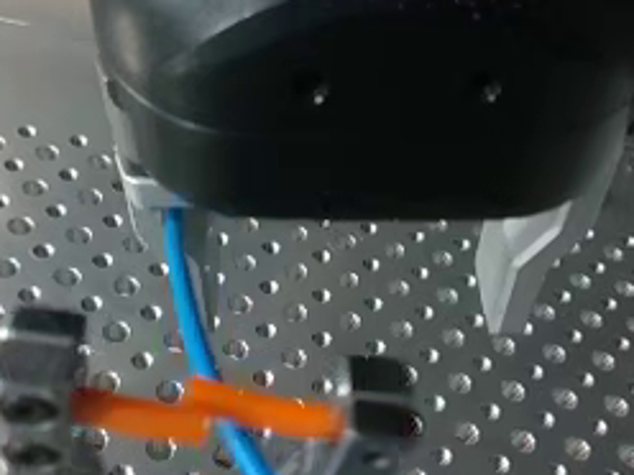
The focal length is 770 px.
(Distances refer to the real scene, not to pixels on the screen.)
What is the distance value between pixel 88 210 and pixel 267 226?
67 mm

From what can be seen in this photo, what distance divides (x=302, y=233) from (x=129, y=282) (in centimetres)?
7.2

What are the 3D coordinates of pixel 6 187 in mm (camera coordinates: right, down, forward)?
(-114, -18, 284)

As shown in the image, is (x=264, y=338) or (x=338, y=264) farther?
(x=338, y=264)

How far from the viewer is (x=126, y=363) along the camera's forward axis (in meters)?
0.245

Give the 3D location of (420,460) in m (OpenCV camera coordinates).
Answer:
(0.033, 0.072, 0.247)

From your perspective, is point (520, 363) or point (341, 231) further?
point (341, 231)

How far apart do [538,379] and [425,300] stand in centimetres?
5.0

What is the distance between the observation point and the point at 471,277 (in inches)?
12.21

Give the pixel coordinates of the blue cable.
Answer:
(198,317)

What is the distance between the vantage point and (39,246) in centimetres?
27.0

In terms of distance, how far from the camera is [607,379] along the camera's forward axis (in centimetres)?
29.1

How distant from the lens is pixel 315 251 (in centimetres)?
30.0

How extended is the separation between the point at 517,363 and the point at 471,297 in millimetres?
32

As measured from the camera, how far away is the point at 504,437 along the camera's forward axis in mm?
261

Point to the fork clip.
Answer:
[44, 381]

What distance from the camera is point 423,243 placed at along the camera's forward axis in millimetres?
317

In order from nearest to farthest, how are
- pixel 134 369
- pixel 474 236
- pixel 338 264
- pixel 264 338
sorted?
pixel 134 369
pixel 264 338
pixel 338 264
pixel 474 236

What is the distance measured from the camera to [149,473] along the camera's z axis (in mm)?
222
